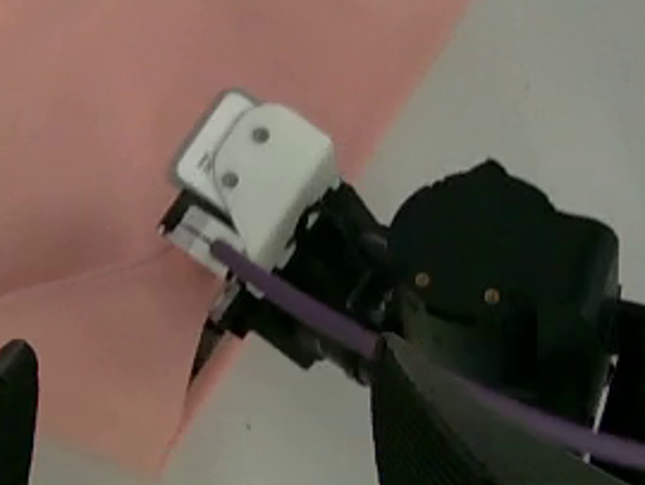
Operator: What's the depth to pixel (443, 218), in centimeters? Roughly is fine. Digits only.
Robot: 31
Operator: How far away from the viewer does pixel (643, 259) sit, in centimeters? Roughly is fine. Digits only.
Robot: 71
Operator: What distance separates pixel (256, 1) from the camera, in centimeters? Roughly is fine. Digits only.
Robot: 63
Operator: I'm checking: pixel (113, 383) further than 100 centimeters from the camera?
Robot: no
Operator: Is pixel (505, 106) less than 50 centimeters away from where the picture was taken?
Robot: no
